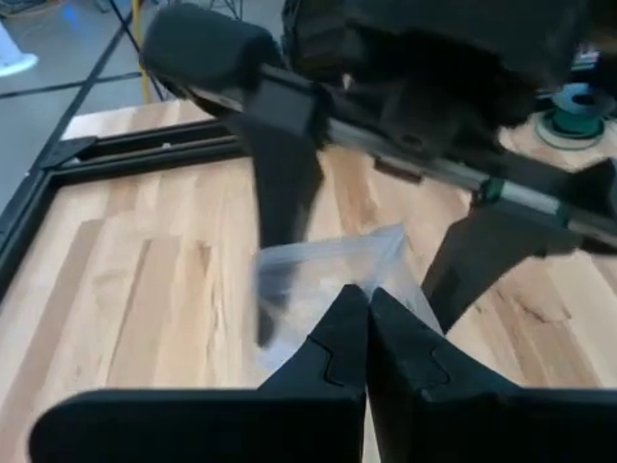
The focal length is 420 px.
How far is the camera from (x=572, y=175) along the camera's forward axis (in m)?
0.142

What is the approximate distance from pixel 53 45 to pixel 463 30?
3.625 metres

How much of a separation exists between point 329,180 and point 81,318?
0.971 feet

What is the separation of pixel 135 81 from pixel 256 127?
257.8cm

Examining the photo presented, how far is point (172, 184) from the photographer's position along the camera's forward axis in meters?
0.533

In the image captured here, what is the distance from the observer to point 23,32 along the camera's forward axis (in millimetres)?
3248

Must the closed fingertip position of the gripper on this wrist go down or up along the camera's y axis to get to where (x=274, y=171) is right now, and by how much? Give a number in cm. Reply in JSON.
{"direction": "up", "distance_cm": 4.0}

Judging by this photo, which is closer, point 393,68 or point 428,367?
point 428,367

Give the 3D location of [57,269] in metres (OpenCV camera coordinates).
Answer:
(-0.272, 0.041, 0.462)

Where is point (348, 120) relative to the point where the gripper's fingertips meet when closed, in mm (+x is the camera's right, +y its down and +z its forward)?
(-1, -59, 38)

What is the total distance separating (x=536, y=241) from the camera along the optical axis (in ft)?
0.444

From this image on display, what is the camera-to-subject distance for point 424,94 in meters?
0.130

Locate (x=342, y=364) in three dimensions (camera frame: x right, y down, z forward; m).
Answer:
(0.005, 0.021, 0.064)

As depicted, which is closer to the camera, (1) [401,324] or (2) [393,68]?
(1) [401,324]

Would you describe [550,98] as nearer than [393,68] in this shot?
No

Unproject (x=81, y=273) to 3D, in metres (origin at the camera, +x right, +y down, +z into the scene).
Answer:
(-0.241, 0.045, 0.451)

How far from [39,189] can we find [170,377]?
0.339 meters

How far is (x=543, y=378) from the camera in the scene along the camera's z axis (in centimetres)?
30.4

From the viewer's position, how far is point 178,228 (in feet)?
1.561

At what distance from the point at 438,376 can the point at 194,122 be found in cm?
58.3

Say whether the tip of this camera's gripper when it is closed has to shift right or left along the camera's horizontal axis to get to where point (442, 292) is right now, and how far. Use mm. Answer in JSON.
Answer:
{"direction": "right", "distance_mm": 32}

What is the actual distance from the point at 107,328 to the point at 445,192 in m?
0.369

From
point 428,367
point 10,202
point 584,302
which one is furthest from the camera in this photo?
point 10,202

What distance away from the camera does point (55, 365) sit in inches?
14.88

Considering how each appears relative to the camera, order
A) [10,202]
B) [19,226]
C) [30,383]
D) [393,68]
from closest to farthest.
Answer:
[393,68]
[30,383]
[19,226]
[10,202]

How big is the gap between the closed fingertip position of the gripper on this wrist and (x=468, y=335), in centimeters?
26.5

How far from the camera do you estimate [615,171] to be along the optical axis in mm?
122
